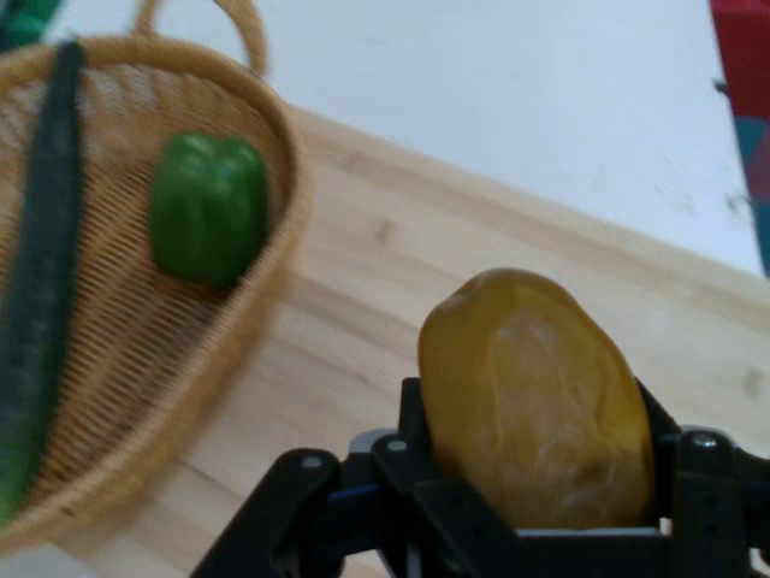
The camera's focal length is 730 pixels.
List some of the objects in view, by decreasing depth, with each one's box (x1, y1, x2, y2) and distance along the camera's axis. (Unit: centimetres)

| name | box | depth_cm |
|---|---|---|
| wooden board | [61, 112, 770, 578] | 50.7 |
| brown wicker basket | [0, 0, 312, 553] | 45.0 |
| green bell pepper | [150, 132, 268, 288] | 42.3 |
| green cucumber | [0, 42, 84, 525] | 37.2 |

